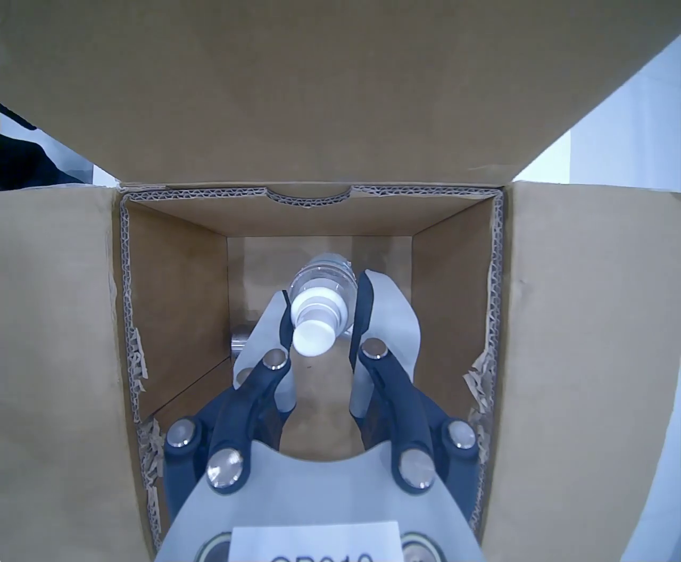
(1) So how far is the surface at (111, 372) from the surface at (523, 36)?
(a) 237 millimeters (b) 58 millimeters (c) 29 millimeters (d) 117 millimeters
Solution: a
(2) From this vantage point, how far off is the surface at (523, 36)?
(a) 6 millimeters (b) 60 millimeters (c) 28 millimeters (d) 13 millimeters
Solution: b
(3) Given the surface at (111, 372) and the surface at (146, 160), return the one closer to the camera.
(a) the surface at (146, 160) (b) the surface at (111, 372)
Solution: a
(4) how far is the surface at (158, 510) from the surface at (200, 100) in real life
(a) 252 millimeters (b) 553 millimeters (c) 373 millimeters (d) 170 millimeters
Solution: a
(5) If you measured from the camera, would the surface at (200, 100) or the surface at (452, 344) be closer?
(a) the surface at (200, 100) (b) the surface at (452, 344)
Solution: a
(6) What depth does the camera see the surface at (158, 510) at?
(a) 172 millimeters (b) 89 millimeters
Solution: a
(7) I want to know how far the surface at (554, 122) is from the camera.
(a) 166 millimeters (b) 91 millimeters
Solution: b
